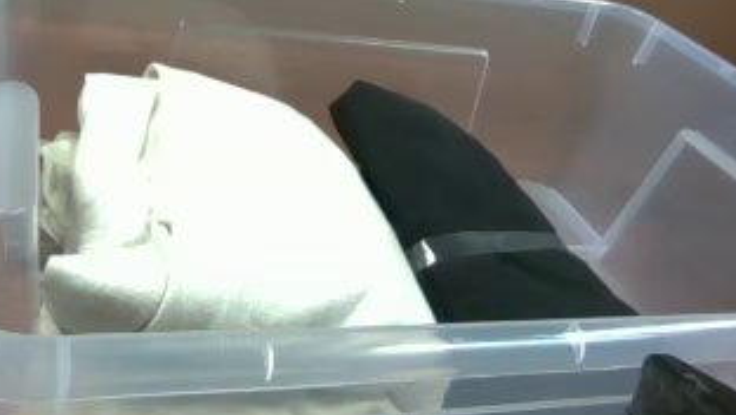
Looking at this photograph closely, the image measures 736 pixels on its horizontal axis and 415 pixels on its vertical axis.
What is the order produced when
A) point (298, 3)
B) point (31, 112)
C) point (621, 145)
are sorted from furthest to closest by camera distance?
point (621, 145) > point (298, 3) > point (31, 112)

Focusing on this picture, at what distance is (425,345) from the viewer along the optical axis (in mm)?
180

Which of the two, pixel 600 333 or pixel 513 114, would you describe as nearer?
pixel 600 333

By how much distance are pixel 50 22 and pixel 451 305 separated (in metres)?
0.231

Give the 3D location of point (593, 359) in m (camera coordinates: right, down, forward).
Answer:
(0.054, 0.037, 0.202)

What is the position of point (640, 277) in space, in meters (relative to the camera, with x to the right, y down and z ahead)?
(0.155, 0.038, 0.474)

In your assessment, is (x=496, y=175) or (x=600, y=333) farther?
(x=496, y=175)

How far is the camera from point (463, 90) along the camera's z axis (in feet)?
1.550

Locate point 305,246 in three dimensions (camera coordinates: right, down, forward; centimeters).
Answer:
(-2.3, 1.4, 27.9)

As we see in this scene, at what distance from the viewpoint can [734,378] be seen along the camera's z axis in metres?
0.241

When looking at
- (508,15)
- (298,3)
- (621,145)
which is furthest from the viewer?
(621,145)

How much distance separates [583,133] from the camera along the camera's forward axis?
0.515 m

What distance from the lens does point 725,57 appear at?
81.0 cm

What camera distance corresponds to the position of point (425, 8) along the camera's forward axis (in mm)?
426

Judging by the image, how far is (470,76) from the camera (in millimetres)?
467

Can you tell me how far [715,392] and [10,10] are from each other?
31.8 cm

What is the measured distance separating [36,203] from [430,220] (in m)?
0.171

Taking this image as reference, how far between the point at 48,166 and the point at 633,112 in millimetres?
342

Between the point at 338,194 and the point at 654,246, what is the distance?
0.224 meters

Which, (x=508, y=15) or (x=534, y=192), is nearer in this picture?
(x=508, y=15)

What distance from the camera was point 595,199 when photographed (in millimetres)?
514

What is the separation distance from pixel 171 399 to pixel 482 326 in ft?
0.247

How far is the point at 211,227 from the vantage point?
0.875ft
